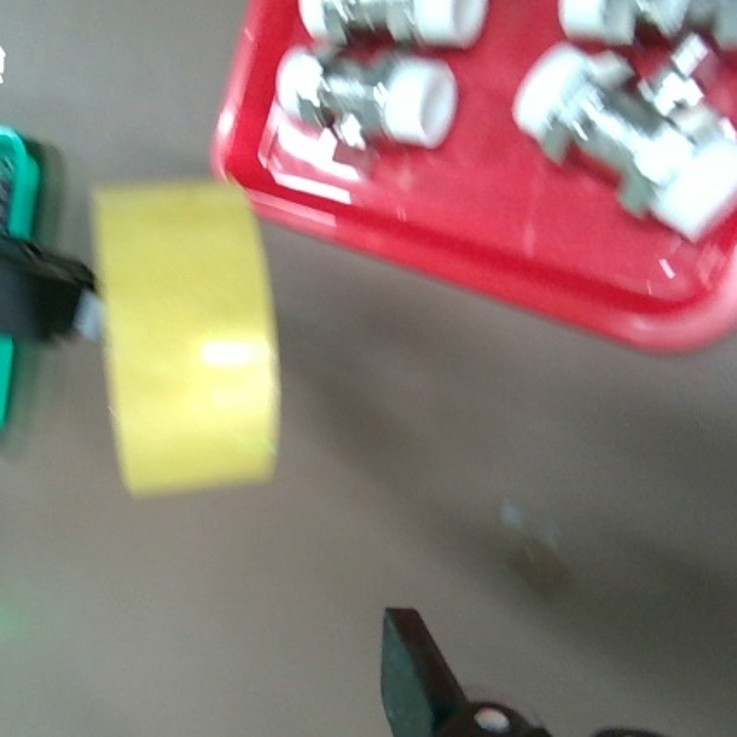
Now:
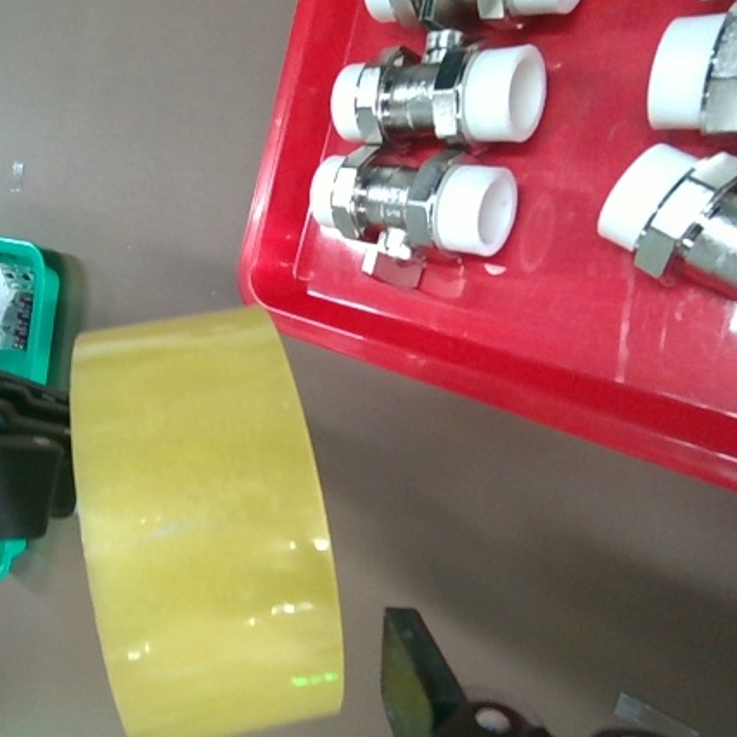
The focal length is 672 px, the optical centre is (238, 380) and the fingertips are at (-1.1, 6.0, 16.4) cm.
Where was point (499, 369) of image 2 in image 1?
[433, 243]
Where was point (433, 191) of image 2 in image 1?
[386, 86]
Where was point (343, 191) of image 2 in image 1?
[310, 85]
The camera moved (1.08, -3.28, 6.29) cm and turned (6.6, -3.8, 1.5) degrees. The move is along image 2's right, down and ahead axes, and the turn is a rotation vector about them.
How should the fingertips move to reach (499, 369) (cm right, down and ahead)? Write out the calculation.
Match in image 1: (433, 243)
Lens distortion: small
With the camera's turn undone = (433, 243) rotated by (-6.6, 3.8, -1.5) degrees = (476, 314)
Shift in y = 314 − 369 = -55 px
Pixels from centre = 314 − 380 = -66 px
Depth = (focal length × move down − pixels from centre × move ahead) ÷ shift = (672 × (-3.28) − (-66) × 6.29) ÷ (-55) = (-2204.16 − (-415.14)) ÷ (-55) = -1789.02 ÷ (-55) = 32.5 cm
Right of the camera = (x − centre x) × depth ÷ focal length = (499 − 238) × 32.5 ÷ 672 = 12.6 cm
Down from the camera = (y − centre y) × depth ÷ focal length = (369 − 380) × 32.5 ÷ 672 = -0.5 cm
From the fingertips = (right, down, depth) − fingertips = (12.6, -0.5, 32.5) − (-1.1, 6.0, 16.4) = (13.7, -6.5, 16.1) cm
Between the fingers? no
